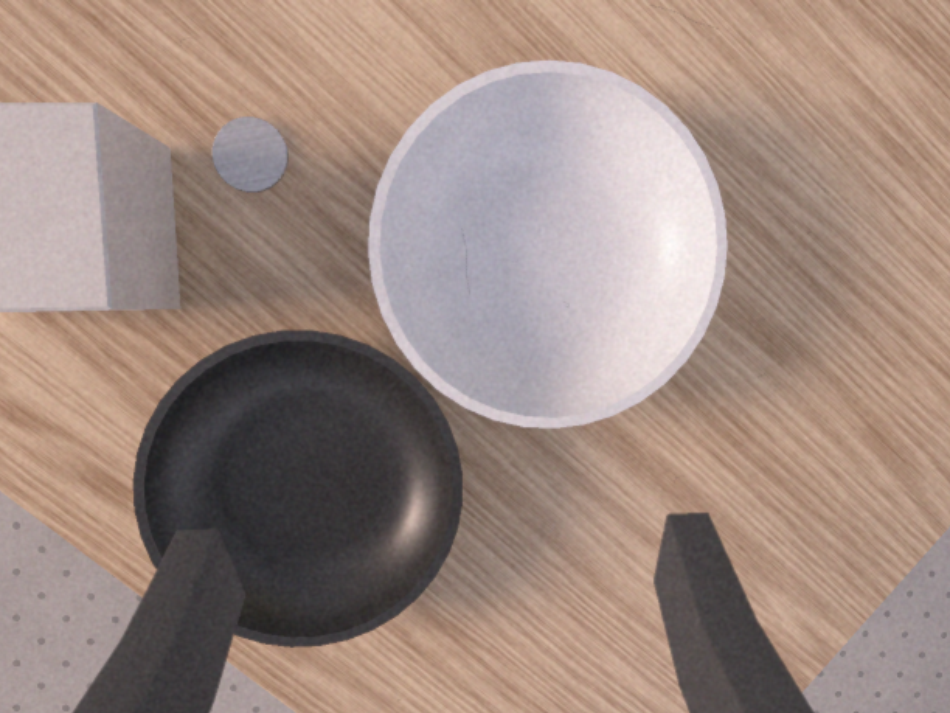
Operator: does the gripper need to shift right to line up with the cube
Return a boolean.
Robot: False
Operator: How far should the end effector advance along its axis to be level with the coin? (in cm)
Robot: 11.2
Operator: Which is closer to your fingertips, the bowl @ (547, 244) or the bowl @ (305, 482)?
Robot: bowl @ (305, 482)
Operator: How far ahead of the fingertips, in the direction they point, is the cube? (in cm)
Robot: 6.0
